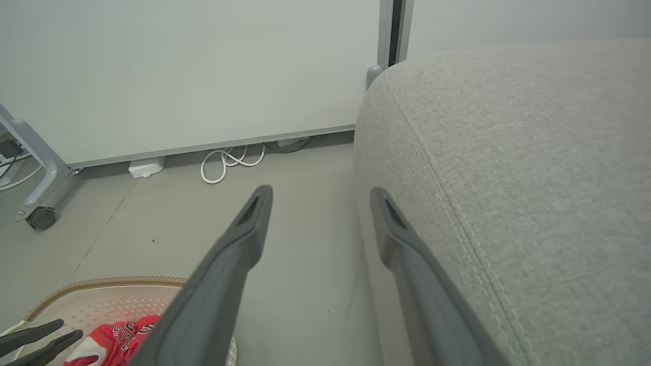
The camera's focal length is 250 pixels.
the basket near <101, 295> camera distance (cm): 35.0
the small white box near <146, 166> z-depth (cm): 75.2
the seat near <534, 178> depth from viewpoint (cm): 15.1
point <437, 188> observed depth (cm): 18.3
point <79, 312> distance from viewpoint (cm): 35.6
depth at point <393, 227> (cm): 8.0
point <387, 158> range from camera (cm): 25.5
